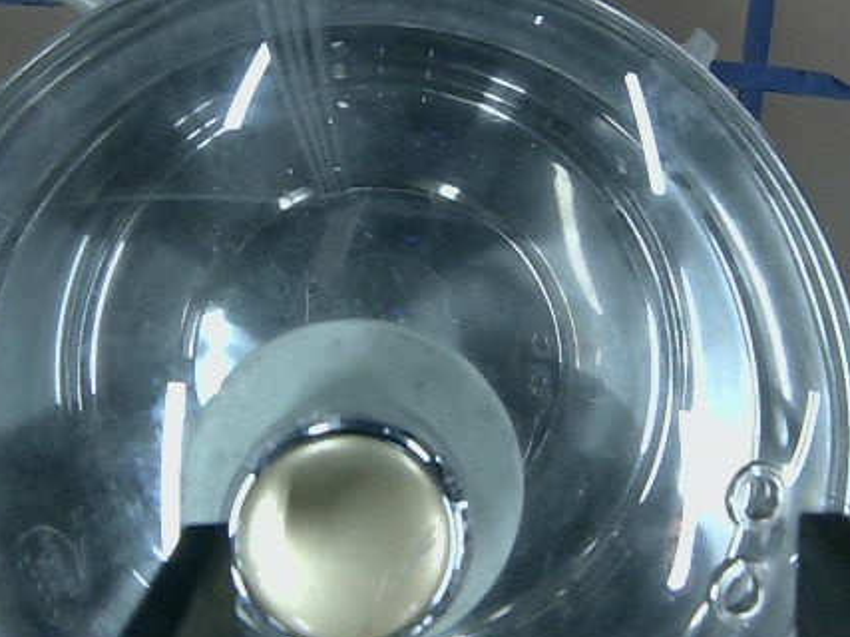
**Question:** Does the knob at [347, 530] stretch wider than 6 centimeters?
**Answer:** No

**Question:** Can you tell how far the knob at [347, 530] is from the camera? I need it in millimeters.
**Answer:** The camera is 161 millimeters from the knob at [347, 530].

